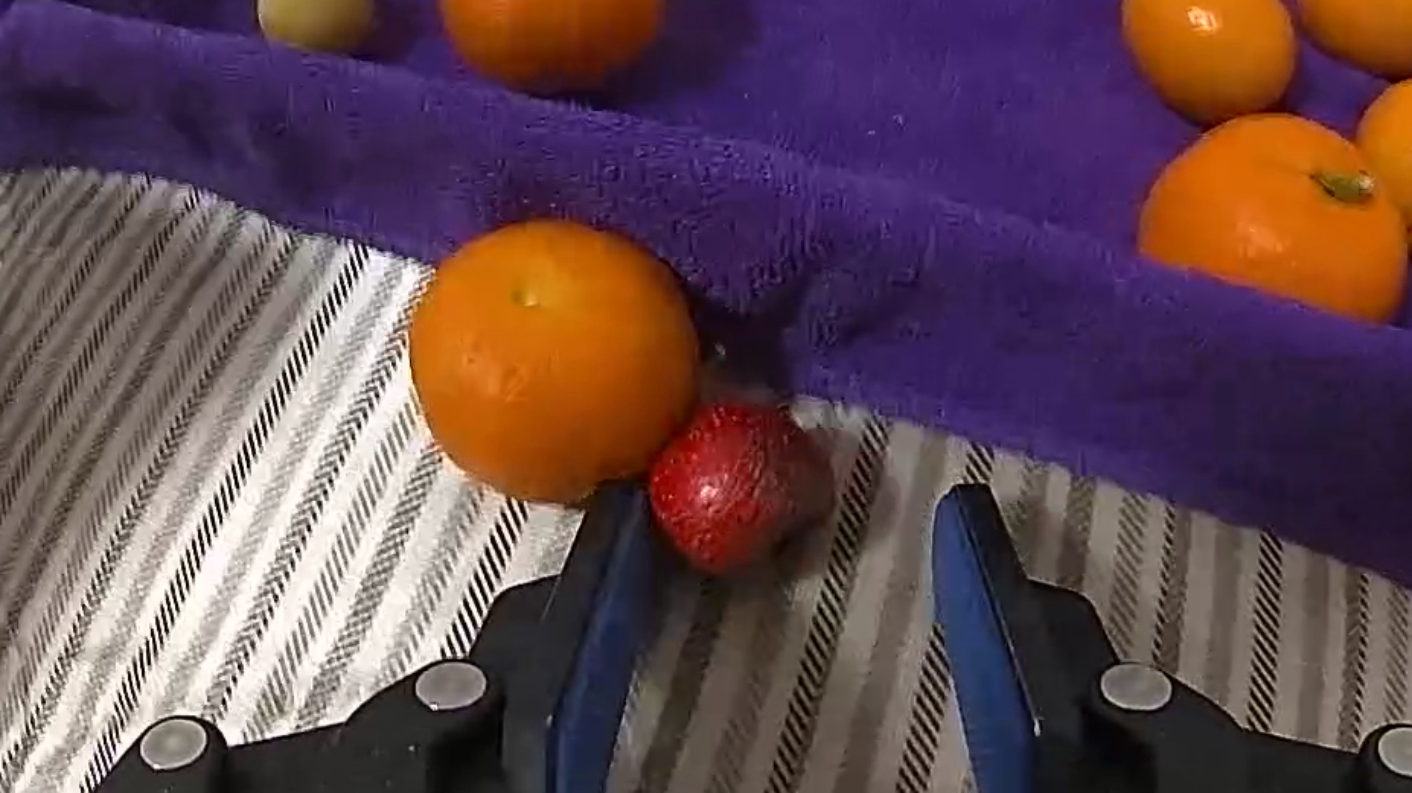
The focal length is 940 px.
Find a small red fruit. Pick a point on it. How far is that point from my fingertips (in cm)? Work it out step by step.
Where the fingertips would meet: pixel (799, 529), depth ≈ 12.9 cm
Small red fruit: pixel (744, 474), depth ≈ 11.3 cm
Ahead = object depth - fingertip depth = 11.3 - 12.9 = -1.6 cm
Right of the fingertips ≈ -0.7 cm
Down from the fingertips ≈ -1.2 cm
Distance = √(ahead² + right² + down²) = √((-1.6)² + (-0.7)² + (-1.2)²) = 2.1 cm
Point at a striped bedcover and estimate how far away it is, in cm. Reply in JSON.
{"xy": [151, 481], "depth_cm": 12.6}
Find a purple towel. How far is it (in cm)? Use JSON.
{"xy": [888, 137], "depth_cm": 16.5}
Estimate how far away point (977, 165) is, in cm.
16.1
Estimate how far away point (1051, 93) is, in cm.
17.3
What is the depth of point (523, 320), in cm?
11.3
